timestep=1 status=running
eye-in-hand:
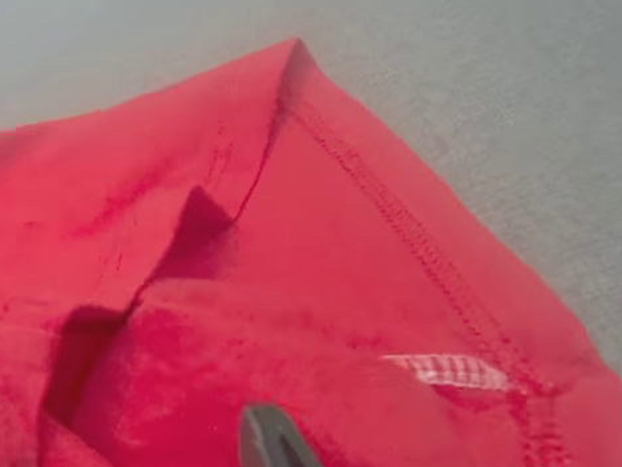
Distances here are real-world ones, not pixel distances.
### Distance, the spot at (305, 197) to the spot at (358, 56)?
0.071 m

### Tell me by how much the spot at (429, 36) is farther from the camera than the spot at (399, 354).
0.097 m

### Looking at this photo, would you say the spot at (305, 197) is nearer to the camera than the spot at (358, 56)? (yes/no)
Yes

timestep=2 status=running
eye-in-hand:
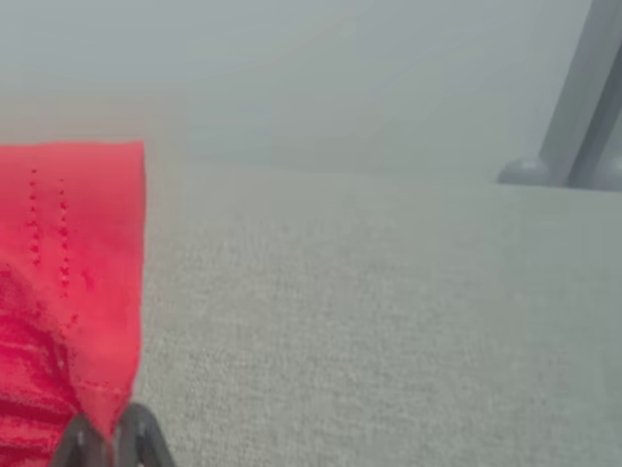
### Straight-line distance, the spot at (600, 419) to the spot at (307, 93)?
0.459 m

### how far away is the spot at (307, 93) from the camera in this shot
0.647 m

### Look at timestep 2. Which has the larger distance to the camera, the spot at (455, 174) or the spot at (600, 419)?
The spot at (455, 174)

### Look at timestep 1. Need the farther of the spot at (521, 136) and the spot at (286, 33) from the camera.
The spot at (286, 33)

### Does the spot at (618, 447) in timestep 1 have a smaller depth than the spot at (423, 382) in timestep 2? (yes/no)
Yes

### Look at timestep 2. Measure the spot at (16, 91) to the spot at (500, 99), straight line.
0.442 m

